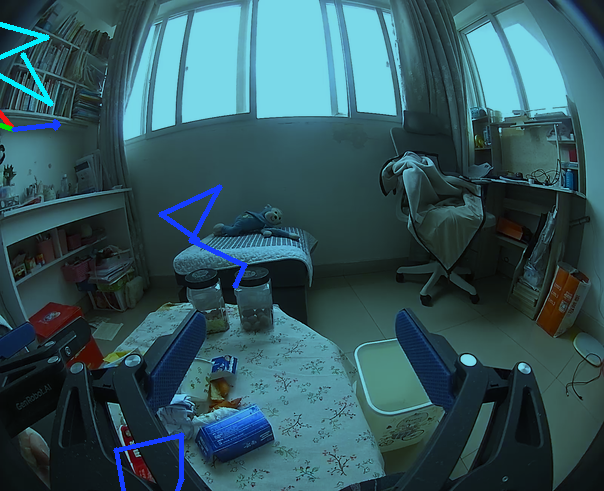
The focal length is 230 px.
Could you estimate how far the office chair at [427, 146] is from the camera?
1.27 m

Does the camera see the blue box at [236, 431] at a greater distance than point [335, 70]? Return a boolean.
False

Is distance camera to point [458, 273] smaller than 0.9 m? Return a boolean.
False

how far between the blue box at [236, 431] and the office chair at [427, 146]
1.66 m

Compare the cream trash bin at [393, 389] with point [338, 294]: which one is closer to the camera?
The cream trash bin at [393, 389]

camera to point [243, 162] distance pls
1.33 m

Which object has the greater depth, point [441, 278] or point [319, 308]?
Point [441, 278]

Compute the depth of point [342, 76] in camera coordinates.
1.28 m

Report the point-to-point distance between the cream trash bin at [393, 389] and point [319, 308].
0.68 m

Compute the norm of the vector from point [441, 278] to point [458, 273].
0.13 m

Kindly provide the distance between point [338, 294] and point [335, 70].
1.50 m

